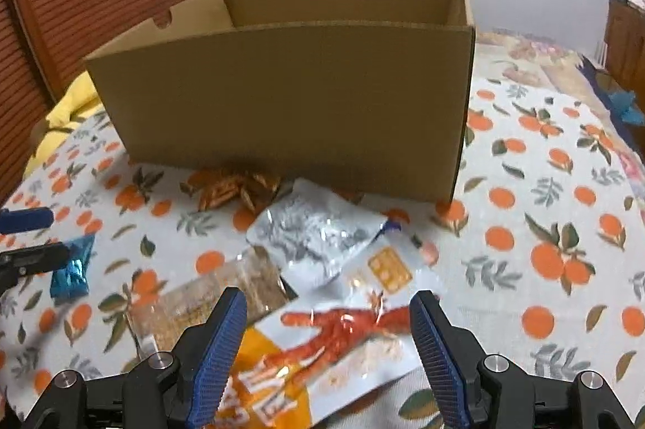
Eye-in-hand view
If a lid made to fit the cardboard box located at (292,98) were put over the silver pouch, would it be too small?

no

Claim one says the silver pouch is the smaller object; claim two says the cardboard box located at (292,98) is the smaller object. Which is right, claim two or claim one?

claim one

